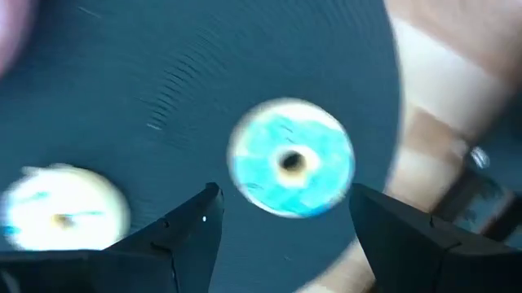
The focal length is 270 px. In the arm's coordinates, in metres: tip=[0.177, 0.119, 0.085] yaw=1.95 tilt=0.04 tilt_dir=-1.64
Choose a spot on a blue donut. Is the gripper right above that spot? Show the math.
Blue donut: pixel (291, 159)
Spot straight below the gripper: (280, 141)
Offset right in the image ≈ 0.008 m
Offset up in the image ≈ -0.015 m
Image right, in the arm's axes = (cos(yaw), sin(yaw)) = (cos(1.95), sin(1.95)) = (-0.370, 0.929)
Image up, in the arm's axes = (-sin(yaw), cos(yaw)) = (-0.929, -0.370)
Move = offset right × image right + offset up × image up = 0.008 × (-0.370, 0.929) + (-0.015) × (-0.929, -0.370) = (0.011, 0.013) m
New position = tip + move = (0.177, 0.119) + (0.011, 0.013) = (0.188, 0.132) m
Length of the move = √(0.011² + 0.013²) = 0.017 m
Lined up (within 0.02 m)? 0.017 < 0.02, so yes
